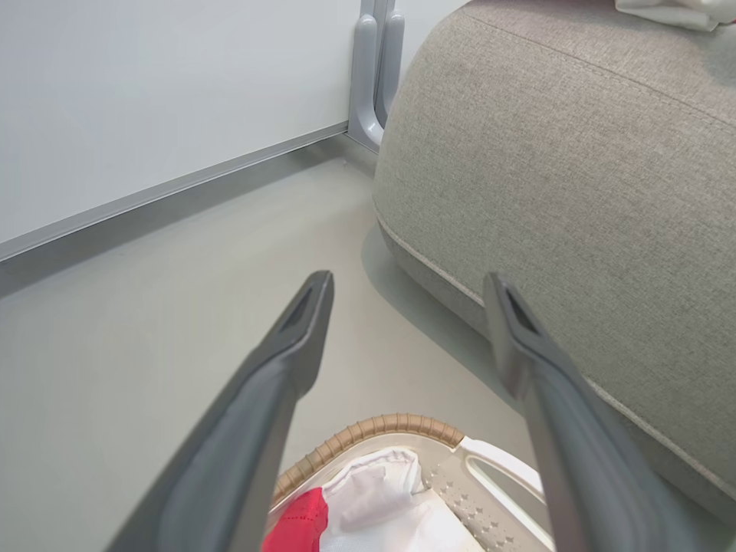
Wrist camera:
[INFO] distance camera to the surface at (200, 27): 38.5 centimeters
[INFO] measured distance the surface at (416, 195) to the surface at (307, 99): 30.2 centimeters
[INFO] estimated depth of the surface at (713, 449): 25.1 centimeters
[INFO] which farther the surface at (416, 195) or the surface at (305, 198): the surface at (305, 198)
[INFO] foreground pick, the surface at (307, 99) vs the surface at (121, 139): the surface at (121, 139)
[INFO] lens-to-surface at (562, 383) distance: 6.9 centimeters
